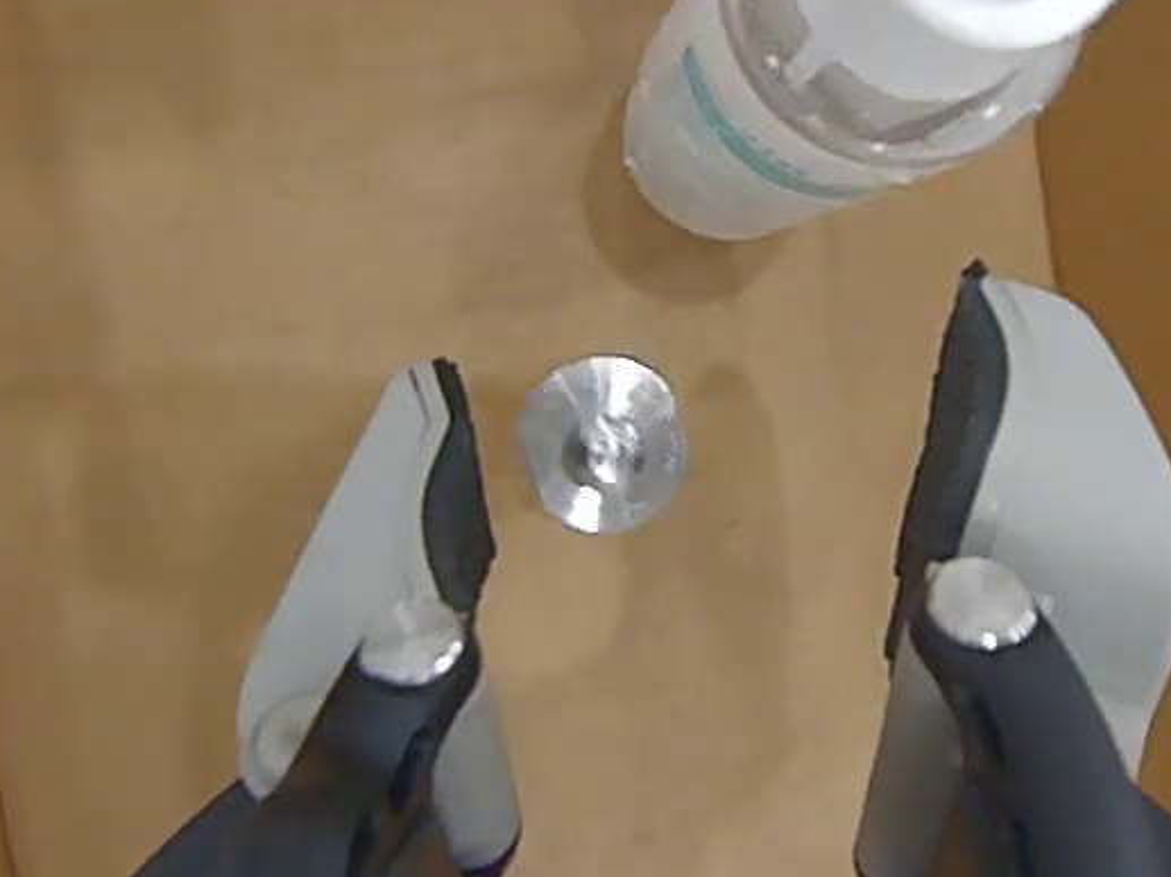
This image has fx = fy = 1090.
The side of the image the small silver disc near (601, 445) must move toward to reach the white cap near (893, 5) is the right.
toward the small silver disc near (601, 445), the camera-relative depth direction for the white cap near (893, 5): farther
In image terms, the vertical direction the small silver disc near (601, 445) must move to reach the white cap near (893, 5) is up.
